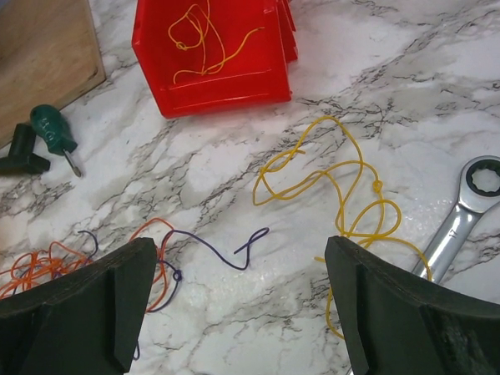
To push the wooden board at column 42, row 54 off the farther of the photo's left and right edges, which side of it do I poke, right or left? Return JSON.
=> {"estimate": "left"}
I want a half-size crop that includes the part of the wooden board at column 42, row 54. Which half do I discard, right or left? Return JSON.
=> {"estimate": "right"}
